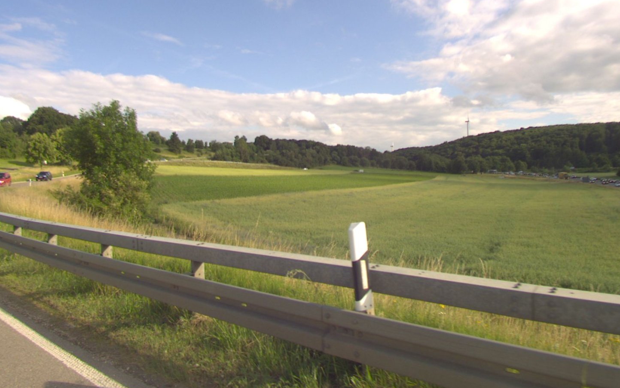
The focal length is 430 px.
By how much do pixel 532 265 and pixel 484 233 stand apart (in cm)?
1913

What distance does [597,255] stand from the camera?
34.1 m

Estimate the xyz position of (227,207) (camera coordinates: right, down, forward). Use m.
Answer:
(-11.60, 1.78, 59.36)

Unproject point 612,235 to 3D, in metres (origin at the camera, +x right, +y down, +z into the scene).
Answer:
(29.24, 3.91, 42.73)

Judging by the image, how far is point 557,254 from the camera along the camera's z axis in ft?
110

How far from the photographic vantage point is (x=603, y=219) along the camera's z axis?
57.5 metres

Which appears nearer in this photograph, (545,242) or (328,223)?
(545,242)

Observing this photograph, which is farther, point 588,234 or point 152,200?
point 588,234

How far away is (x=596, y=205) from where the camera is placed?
255 feet

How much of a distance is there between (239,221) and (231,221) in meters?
1.89

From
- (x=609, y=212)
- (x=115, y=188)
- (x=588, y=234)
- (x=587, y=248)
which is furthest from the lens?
(x=609, y=212)

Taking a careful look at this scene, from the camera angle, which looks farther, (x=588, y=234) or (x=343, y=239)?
(x=588, y=234)

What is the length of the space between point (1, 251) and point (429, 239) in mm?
36387

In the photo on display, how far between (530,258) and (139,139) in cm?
2843

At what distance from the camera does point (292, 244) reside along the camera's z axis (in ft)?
115

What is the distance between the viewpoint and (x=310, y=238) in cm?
4013

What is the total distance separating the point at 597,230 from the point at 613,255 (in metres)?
14.3

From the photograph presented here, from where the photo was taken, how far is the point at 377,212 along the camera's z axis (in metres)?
67.8

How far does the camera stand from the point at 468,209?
80450 millimetres

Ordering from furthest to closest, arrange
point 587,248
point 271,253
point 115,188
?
point 587,248
point 271,253
point 115,188

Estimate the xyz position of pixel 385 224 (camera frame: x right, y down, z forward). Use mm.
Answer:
(9363, 3687, 54284)

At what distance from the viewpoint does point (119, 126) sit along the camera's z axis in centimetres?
2525

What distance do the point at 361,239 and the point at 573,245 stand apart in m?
18.6
